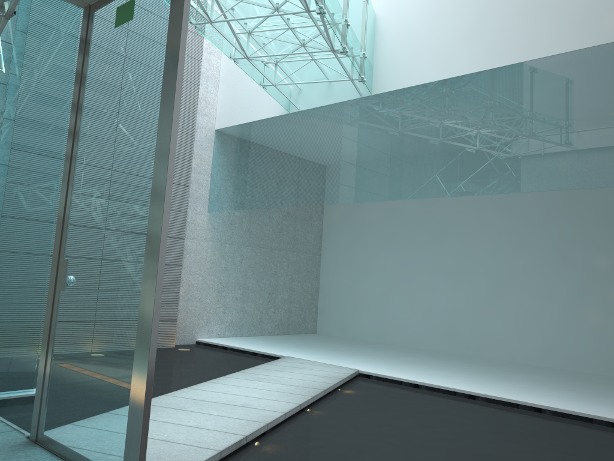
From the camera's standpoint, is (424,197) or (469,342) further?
(469,342)

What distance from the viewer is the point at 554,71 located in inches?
163

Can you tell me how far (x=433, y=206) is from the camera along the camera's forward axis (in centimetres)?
721

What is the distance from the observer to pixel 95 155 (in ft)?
7.70

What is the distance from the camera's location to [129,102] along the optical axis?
221 cm

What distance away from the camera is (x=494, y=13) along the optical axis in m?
4.53

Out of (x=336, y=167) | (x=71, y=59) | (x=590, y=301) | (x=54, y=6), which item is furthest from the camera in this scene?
(x=590, y=301)

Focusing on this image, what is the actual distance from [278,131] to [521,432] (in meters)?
3.98

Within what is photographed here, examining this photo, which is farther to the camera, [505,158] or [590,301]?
[590,301]

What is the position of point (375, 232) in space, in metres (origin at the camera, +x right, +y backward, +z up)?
(1.00, -7.78, -0.29)

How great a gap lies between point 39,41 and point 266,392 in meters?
2.61

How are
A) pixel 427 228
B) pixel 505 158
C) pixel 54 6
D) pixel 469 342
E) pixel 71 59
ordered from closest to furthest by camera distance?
pixel 71 59 < pixel 54 6 < pixel 505 158 < pixel 469 342 < pixel 427 228

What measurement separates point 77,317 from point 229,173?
440 centimetres

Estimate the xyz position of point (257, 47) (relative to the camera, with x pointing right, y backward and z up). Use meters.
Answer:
(-0.47, -5.05, 1.56)

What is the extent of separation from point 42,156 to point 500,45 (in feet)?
11.9

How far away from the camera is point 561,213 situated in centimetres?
612

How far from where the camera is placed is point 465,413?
367cm

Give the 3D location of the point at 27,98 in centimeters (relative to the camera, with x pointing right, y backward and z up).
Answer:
(-157, -298, 64)

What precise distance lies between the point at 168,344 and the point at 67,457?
12.9ft

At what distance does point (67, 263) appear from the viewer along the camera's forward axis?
2.38 meters

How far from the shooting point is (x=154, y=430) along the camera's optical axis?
2.63 metres

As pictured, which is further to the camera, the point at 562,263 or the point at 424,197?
the point at 562,263

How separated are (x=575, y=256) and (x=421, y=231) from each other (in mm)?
1970
